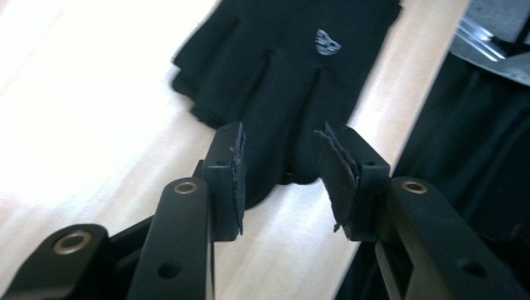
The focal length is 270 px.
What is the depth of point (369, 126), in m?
0.18
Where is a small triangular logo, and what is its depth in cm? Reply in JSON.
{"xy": [328, 46], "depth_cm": 16.4}
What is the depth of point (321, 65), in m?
0.17
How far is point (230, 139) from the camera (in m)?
0.10
